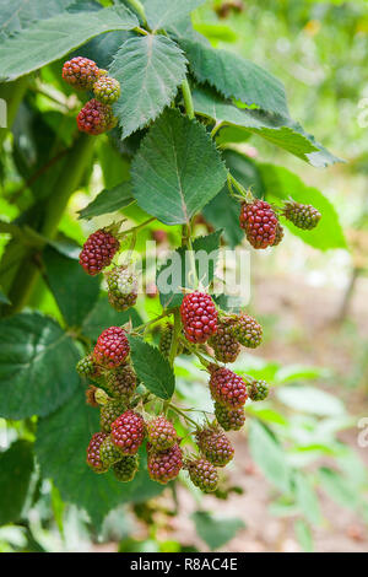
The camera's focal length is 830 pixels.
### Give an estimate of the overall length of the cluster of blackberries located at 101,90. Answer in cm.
3.3 centimeters

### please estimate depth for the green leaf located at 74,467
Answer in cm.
47.8 centimeters

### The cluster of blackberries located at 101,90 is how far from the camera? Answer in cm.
34.5 centimeters

